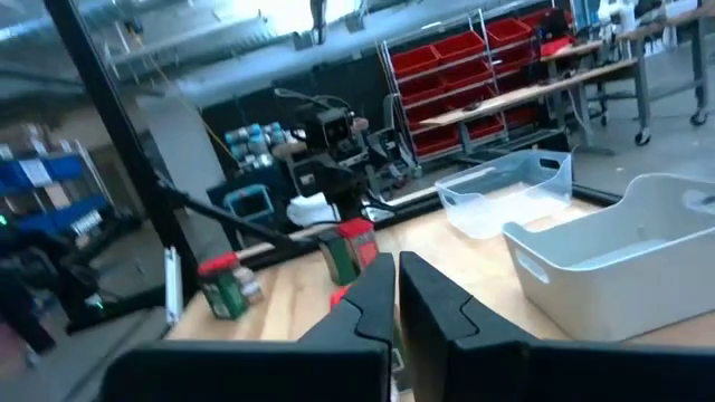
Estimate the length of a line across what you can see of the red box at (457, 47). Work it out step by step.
Physical span ≈ 49.2 cm
Edges: (436, 54), (481, 40)
Apparent span = √((481 - 436)² + (54 - 40)²) = 47 px
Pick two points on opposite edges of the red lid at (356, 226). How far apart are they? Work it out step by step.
Physical span ≈ 5.0 cm
Edges: (340, 232), (370, 222)
Apparent span = √((370 - 340)² + (232 - 222)²) = 32 px
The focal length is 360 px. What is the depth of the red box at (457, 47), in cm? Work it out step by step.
Distance = focal length · physical span / apparent span = 360 · 49.2 / 47 = 376.9 cm
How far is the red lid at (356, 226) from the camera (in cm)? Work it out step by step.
Distance = focal length · physical span / apparent span = 360 · 5.0 / 32 = 56.2 cm
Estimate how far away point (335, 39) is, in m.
4.180
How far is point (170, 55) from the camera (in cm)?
402.5
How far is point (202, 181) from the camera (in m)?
4.290
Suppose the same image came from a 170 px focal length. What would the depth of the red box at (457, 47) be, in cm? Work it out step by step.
Distance = focal length · physical span / apparent span = 170 · 49.2 / 47 = 178.0 cm
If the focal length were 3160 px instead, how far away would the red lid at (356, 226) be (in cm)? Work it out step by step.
Distance = focal length · physical span / apparent span = 3160 · 5.0 / 32 = 493.8 cm
